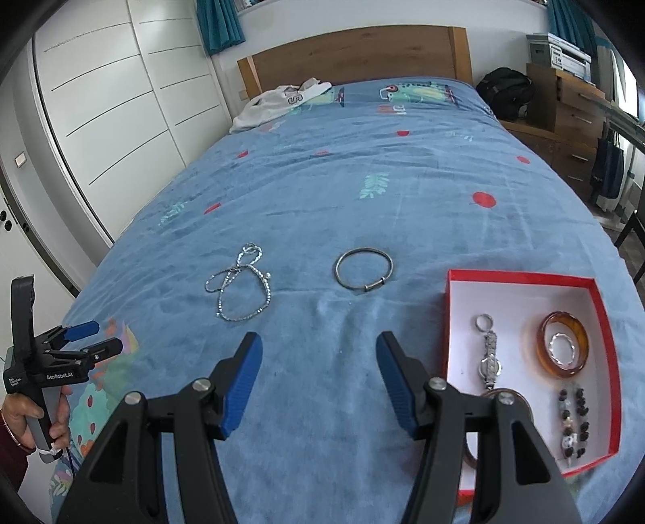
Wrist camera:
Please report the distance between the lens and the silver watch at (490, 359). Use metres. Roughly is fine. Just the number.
0.18
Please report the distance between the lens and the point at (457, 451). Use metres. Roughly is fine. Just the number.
0.04
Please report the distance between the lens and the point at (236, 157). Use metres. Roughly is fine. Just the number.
0.77
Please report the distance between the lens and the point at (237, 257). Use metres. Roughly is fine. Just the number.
0.37
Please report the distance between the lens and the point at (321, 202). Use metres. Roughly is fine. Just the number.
0.42
